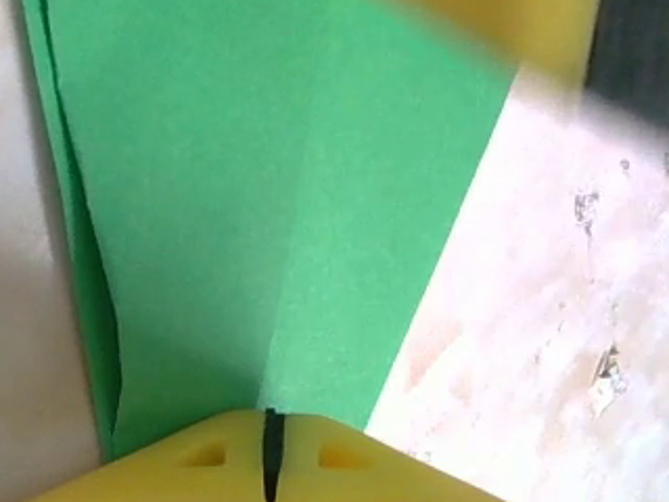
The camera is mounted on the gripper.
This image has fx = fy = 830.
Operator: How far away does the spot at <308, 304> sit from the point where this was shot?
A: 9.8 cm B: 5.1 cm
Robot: A
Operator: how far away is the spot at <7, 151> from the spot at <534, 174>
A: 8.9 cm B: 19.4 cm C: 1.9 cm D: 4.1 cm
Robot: A
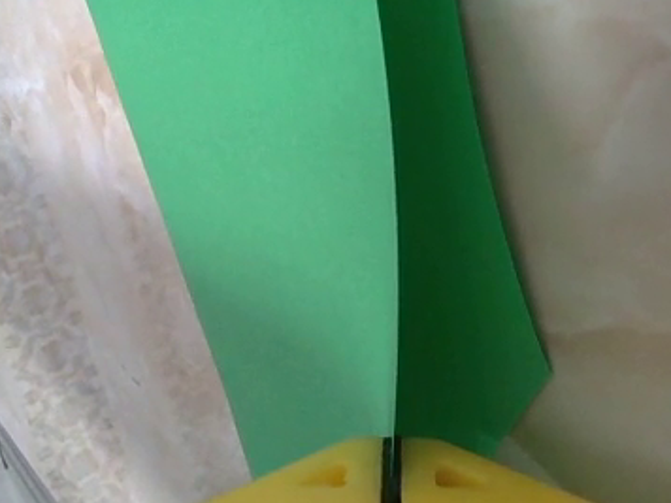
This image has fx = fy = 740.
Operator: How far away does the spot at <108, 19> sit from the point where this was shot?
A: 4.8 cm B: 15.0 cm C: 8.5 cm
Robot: B
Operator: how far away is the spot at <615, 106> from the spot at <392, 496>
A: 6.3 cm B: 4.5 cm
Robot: B
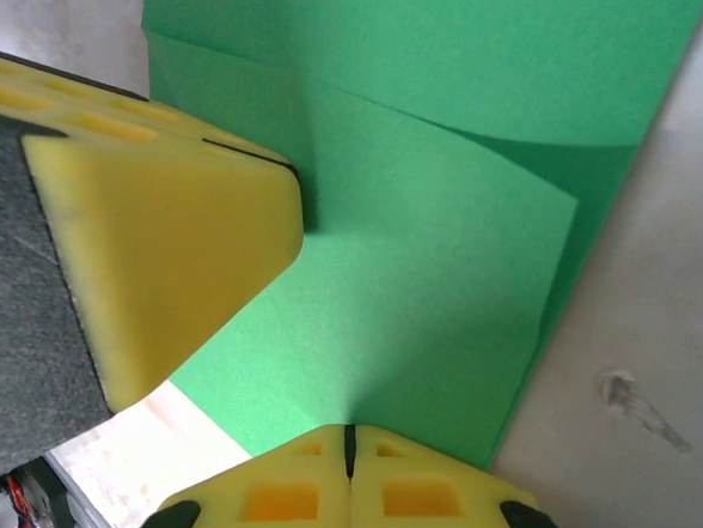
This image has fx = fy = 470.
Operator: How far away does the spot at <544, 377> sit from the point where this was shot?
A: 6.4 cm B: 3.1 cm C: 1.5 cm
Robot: A
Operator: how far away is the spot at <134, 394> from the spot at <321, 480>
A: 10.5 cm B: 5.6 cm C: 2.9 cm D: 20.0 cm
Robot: C
